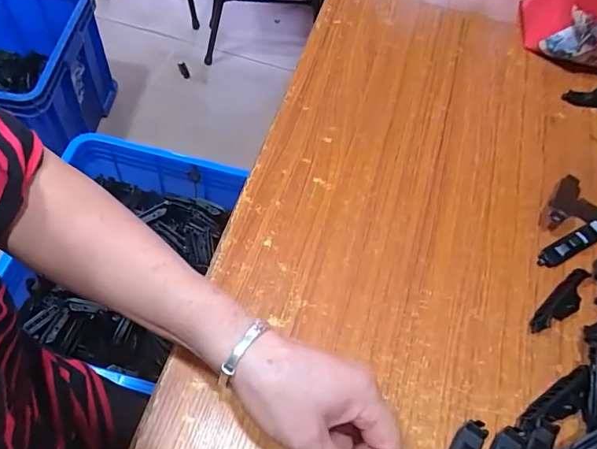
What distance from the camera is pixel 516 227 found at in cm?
47.2

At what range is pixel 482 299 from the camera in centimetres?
42.4

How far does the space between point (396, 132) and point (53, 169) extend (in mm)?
352

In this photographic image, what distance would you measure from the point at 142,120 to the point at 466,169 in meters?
1.05

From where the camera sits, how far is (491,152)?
518 mm

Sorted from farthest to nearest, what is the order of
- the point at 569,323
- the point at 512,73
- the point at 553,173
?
1. the point at 512,73
2. the point at 553,173
3. the point at 569,323

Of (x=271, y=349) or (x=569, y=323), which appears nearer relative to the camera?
(x=271, y=349)

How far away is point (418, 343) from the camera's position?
15.33 inches

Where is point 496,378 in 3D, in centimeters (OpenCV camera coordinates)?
(16.2, 12.9, 38.6)

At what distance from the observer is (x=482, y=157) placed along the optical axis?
0.51 m

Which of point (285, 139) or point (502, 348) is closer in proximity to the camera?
point (502, 348)

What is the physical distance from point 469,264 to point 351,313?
128 mm

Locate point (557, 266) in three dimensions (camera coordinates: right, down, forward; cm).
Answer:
(23.9, 4.2, 45.1)

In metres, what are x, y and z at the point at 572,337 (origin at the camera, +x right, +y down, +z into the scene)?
(0.234, 0.100, 0.415)

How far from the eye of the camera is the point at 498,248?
45.5cm

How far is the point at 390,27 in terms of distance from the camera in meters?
0.59

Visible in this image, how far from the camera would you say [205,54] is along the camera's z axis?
1.37 metres

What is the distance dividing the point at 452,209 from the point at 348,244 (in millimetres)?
117

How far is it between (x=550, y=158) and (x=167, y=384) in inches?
17.97

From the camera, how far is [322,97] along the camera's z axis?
518 mm

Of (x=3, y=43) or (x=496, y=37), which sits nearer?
(x=496, y=37)

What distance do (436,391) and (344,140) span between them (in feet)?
0.87

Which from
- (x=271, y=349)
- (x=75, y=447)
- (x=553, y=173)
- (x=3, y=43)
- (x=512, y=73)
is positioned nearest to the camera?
(x=271, y=349)
